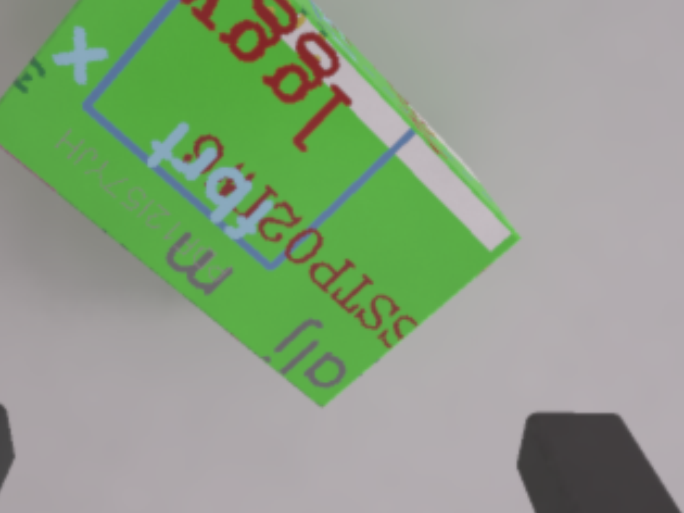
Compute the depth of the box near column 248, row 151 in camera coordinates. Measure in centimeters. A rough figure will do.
~17 centimeters
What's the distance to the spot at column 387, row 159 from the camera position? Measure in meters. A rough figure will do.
~0.18 meters
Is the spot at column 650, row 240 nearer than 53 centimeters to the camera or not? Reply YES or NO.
YES
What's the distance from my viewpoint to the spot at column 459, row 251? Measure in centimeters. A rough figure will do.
~19 centimeters
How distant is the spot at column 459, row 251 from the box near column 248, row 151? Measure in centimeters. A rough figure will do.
~5 centimeters
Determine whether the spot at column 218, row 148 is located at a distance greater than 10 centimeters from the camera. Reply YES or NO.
YES
